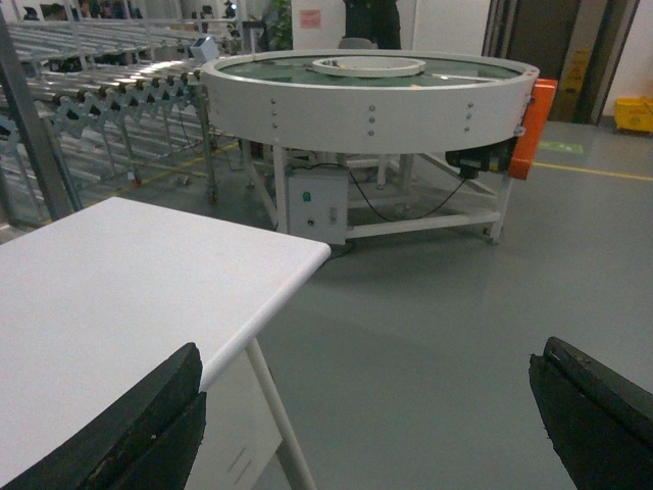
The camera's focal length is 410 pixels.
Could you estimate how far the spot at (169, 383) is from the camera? approximately 8.2 cm
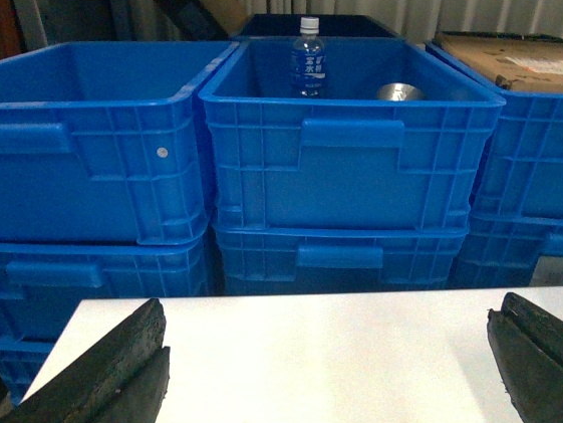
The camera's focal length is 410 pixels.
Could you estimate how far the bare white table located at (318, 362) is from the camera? approximately 38.3 cm
